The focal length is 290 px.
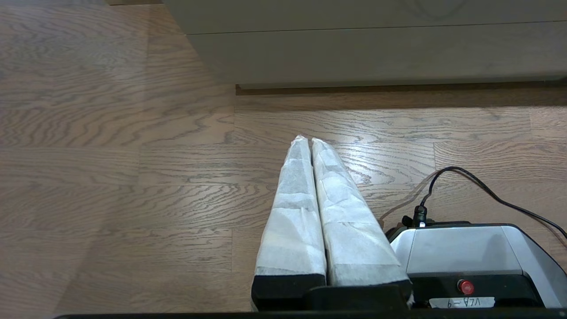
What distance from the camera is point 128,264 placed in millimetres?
898

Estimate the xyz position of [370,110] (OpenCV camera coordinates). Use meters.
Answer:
(0.284, -0.175, 0.936)

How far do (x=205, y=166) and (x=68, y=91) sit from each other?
559mm

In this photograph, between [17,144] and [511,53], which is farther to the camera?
[17,144]

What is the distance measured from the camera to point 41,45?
3.377ft

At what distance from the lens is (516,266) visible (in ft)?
1.990

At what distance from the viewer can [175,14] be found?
0.538 m

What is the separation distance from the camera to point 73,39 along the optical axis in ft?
3.372

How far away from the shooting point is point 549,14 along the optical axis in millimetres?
557

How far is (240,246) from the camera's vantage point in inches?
34.98

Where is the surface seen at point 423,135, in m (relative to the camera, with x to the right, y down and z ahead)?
(0.447, -0.089, 0.915)

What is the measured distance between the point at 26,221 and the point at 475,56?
1.412 m

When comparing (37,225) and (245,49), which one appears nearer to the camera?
(245,49)

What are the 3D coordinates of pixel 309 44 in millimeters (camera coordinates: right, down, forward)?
(60, -272, 657)

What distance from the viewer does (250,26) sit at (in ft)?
1.921

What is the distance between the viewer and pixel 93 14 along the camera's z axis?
1040 millimetres

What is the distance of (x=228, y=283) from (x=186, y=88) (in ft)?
2.134

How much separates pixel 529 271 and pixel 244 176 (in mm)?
741

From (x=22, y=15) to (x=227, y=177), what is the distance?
981mm

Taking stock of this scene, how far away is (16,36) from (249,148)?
3.117ft
